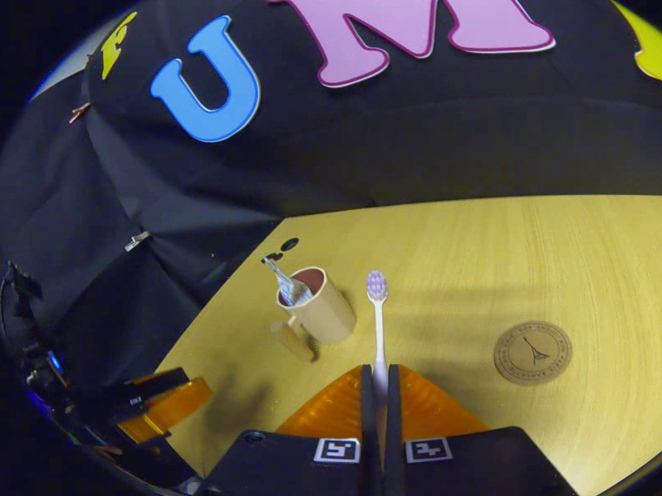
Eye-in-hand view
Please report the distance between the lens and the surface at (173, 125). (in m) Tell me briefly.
About 0.554 metres from the camera.
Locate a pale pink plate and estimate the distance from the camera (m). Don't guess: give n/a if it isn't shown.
n/a
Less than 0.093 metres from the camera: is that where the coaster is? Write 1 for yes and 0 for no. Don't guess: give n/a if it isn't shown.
0
